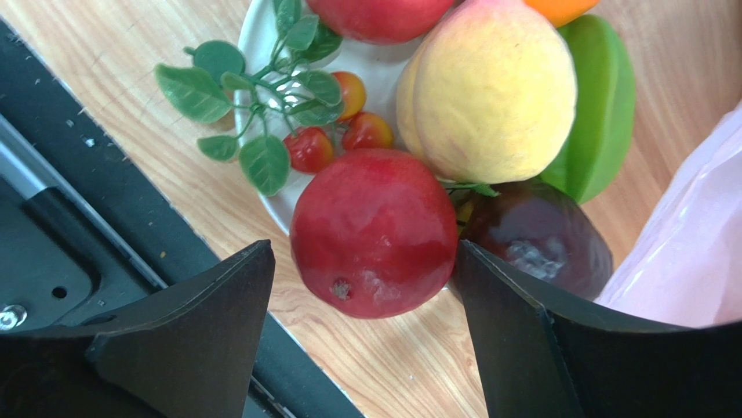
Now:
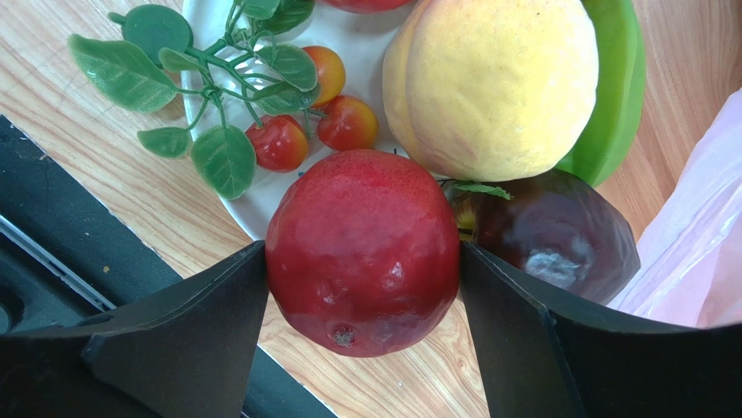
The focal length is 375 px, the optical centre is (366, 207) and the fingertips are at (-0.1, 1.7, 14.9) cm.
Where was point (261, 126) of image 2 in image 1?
[295, 135]
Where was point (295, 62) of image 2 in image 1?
[325, 84]
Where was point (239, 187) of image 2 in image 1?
[275, 186]
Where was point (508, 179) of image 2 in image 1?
[500, 182]
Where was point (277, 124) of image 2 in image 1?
[309, 134]
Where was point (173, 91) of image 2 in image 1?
[228, 106]
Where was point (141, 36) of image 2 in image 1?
[207, 64]
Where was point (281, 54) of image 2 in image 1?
[314, 77]
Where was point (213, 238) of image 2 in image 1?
[251, 230]
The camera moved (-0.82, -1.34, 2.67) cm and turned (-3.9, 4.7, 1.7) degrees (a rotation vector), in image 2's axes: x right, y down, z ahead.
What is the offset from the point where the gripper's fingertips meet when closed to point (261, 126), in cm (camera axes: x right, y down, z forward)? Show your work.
Match in image 1: (295, 135)
Lens distortion: small
Without the rotation = (295, 135) rotated by (3.9, -4.7, -1.7) degrees = (259, 109)
Parallax in y = 109 − 126 = -17 px
Pixels from centre = 109 − 207 = -98 px
Depth = (focal length × move down − pixels from centre × move ahead) ÷ parallax = (375 × (-1.34) − (-98) × 2.67) ÷ (-17) = (-502.5 − (-261.66)) ÷ (-17) = -240.84 ÷ (-17) = 14.2 cm
Right of the camera = (x − centre x) × depth ÷ focal length = (261 − 366) × 14.2 ÷ 375 = -4.0 cm
Down from the camera = (y − centre y) × depth ÷ focal length = (126 − 207) × 14.2 ÷ 375 = -3.1 cm
From the fingertips = (right, down, depth) − fingertips = (-4.0, -3.1, 14.2) − (-0.1, 1.7, 14.9) = (-3.9, -4.8, -0.7) cm
Between the fingers? no
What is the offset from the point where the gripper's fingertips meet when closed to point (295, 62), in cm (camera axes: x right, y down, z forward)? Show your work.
Match in image 1: (325, 84)
Lens distortion: small
Without the rotation = (325, 84) rotated by (3.9, -4.7, -1.7) degrees = (288, 55)
Parallax in x = 288 − 295 = -7 px, too small to triangulate
Estimated depth ≈ 13.5 cm
Right of the camera = (x − centre x) × depth ÷ focal length = (295 − 366) × 13.5 ÷ 375 = -2.6 cm
Down from the camera = (y − centre y) × depth ÷ focal length = (62 − 207) × 13.5 ÷ 375 = -5.2 cm
From the fingertips = (right, down, depth) − fingertips = (-2.6, -5.2, 13.5) − (-0.1, 1.7, 14.9) = (-2.5, -6.9, -1.4) cm
Between the fingers? no
